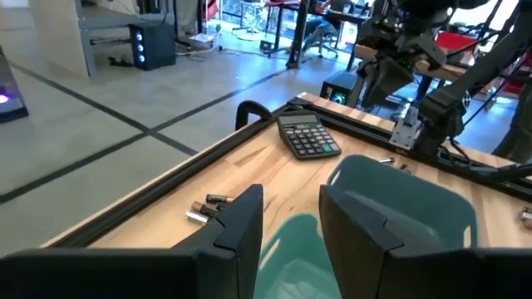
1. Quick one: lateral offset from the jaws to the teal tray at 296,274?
From here, 1.0 inches to the right.
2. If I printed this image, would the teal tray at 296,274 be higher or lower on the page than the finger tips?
The teal tray at 296,274 is lower in the image.
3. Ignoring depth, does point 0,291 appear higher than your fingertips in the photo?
No.
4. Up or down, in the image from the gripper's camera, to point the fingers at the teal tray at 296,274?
Go down to aim at the teal tray at 296,274.
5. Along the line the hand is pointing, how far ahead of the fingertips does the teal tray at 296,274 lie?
Roughly 7.0 inches ahead of the tips.
